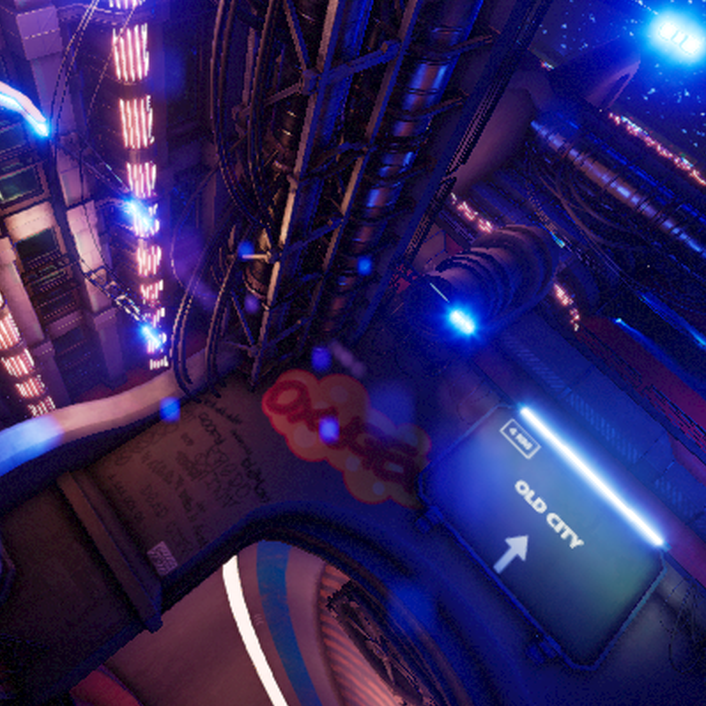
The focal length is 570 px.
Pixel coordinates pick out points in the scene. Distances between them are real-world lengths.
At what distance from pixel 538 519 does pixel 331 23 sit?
58.3 ft

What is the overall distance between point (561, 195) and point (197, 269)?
3561cm

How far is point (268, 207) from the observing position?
45.5 ft

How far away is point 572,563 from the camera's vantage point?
20.7m

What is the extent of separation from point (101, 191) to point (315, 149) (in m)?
6.16

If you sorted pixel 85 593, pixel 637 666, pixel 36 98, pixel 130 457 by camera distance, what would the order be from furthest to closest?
pixel 637 666 > pixel 130 457 > pixel 85 593 > pixel 36 98

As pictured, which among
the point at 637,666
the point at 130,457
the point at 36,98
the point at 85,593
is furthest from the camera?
the point at 637,666

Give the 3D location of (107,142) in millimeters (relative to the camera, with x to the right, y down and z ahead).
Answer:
(-6045, -5183, 12997)

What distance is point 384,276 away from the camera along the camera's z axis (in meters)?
19.2

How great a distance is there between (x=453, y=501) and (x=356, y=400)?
5.02 meters

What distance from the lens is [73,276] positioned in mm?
16271

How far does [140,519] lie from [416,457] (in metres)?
10.1

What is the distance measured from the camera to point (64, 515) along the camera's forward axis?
1718 cm

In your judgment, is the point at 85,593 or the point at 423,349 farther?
the point at 423,349

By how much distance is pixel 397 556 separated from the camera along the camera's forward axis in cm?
2155

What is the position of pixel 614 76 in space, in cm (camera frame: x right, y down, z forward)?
(2074, -2239, 4770)

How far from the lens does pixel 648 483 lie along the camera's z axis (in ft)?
86.0

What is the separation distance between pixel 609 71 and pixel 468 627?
44000 mm

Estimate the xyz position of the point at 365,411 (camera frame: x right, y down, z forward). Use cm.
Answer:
(35, 220, 2224)

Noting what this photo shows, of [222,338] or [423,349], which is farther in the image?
[423,349]

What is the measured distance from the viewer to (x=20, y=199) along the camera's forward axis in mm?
12907

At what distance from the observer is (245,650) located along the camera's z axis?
36009mm
